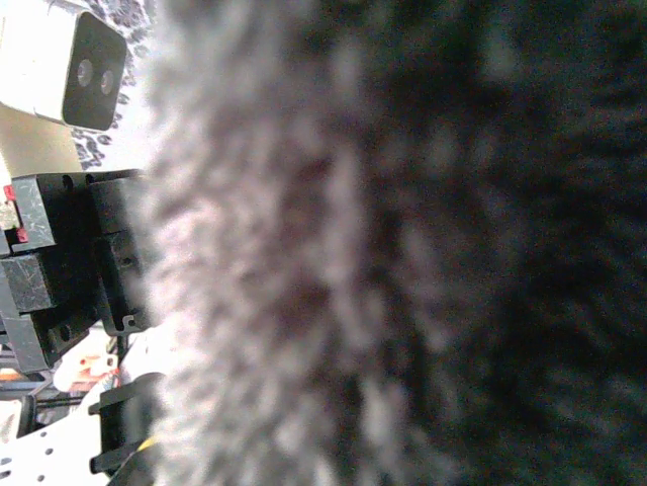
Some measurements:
In the real scene, pixel (11, 315) and pixel (64, 440) are separated by 24.5 cm, point to point.
The distance from the camera to pixel (64, 440) comes out to 31.0 cm.
The estimated depth of pixel (110, 135) from the camera is 46.5 cm.
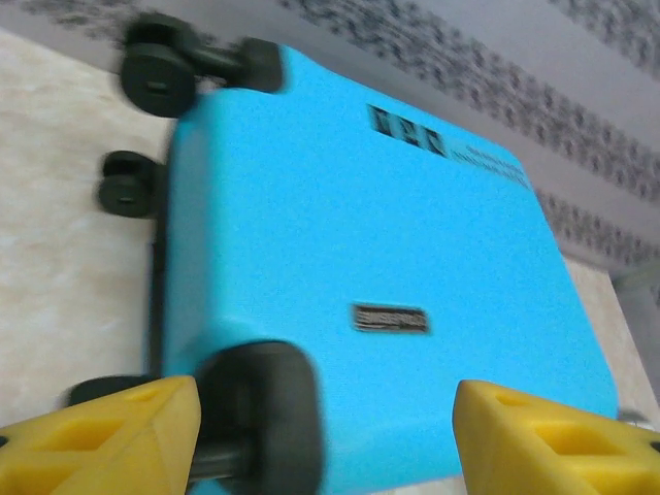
In the real scene, pixel (48, 93) and pixel (21, 317) are separated by 25.6 cm, point to point.
The distance from the camera to pixel (108, 267) comes out to 38.4 cm.
The estimated depth of pixel (48, 93) from the camera is 43.9 cm.
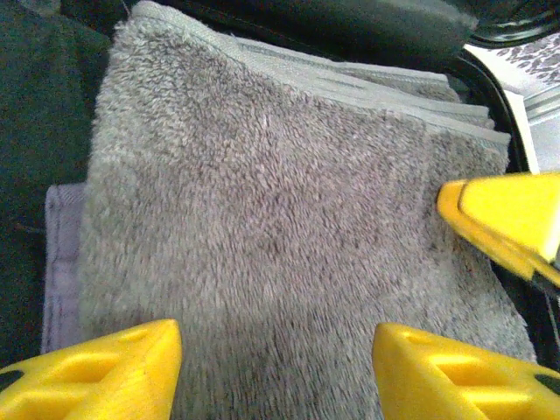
In the real scene, pixel (306, 150) and pixel (115, 143) are separated by 7.2 cm, point to point.
The distance from the camera to pixel (491, 328) comes out to 16.4 cm.
The estimated depth of pixel (283, 192) from the camera is 13.2 cm.
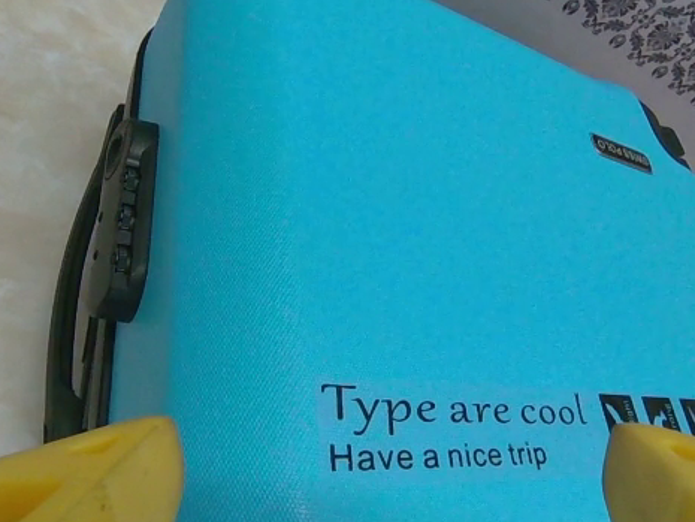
In the real scene, pixel (105, 461) and pixel (274, 204) are separated by 11.9 cm, point to point.
The distance from the camera to pixel (396, 335) comes out to 18.9 cm.
The estimated depth of pixel (592, 171) from the camera is 29.9 cm.
